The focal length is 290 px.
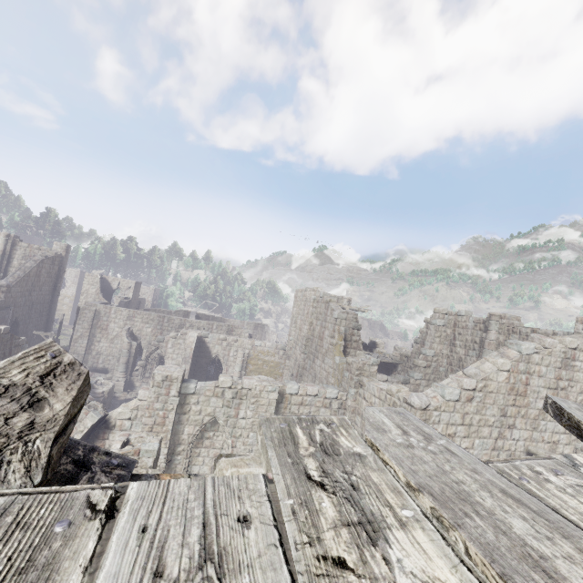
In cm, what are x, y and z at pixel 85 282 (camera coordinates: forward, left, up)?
(4031, 2853, 120)

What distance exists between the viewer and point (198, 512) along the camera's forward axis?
1070mm

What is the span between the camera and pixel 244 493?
1188 mm

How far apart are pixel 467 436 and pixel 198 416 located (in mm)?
11844

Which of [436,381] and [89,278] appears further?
[89,278]

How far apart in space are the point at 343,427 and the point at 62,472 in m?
1.52

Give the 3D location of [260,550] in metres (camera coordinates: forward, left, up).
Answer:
(0.96, 0.10, -0.85)

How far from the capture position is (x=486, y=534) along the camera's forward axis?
107cm

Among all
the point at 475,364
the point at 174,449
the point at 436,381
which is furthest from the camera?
the point at 436,381

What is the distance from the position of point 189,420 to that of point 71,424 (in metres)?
14.1

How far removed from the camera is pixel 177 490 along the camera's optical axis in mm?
1158

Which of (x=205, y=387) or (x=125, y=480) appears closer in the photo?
(x=125, y=480)

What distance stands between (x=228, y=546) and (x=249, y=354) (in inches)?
1126

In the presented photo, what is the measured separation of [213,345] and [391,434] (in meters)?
27.7

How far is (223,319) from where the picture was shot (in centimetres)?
4159

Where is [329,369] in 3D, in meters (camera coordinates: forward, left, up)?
(19.81, -2.57, -5.29)

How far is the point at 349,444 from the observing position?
157 centimetres

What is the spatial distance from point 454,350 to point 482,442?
10.7 meters

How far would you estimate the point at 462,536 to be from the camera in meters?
1.04

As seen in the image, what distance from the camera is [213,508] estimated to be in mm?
1095

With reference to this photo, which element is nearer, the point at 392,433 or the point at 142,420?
the point at 392,433

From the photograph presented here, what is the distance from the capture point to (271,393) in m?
14.5

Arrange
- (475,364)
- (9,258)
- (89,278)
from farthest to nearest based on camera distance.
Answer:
(89,278), (9,258), (475,364)
